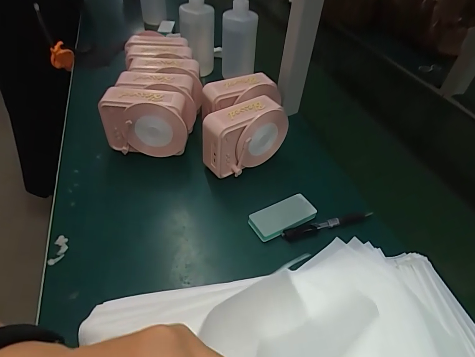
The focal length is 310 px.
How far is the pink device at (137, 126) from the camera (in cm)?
51.6
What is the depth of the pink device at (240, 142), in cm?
50.4
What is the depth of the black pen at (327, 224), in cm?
44.2
